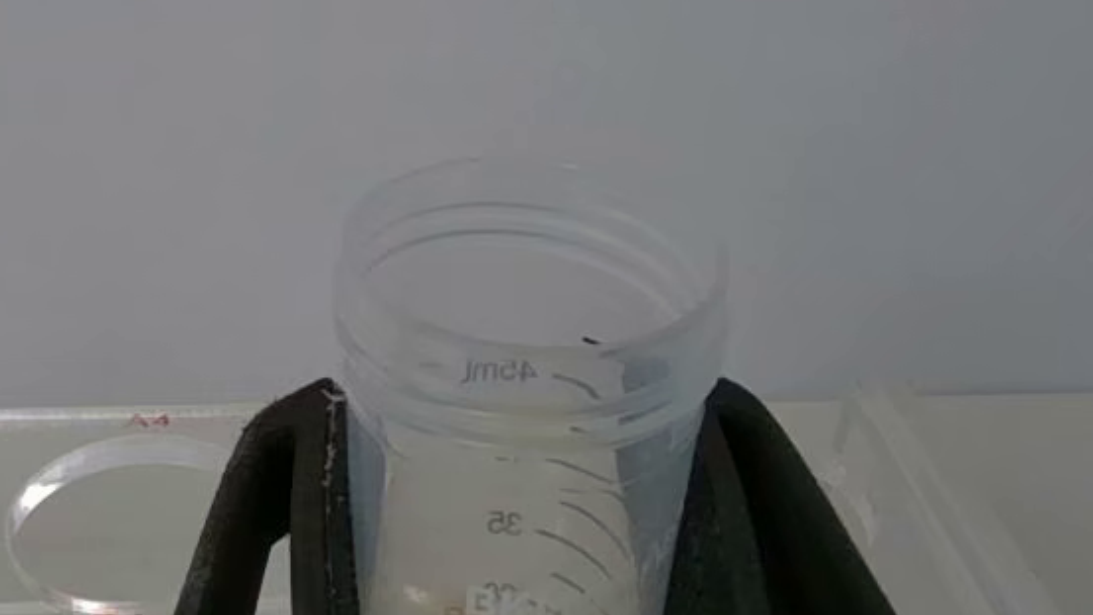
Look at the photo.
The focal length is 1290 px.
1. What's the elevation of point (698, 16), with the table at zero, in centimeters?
8
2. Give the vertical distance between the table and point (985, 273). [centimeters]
3
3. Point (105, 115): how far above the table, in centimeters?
6
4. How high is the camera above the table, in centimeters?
16
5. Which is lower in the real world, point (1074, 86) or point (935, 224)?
point (935, 224)
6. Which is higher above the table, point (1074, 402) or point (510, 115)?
point (510, 115)
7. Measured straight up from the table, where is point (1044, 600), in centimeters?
0
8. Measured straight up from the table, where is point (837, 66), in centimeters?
7
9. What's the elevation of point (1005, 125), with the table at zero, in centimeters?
6
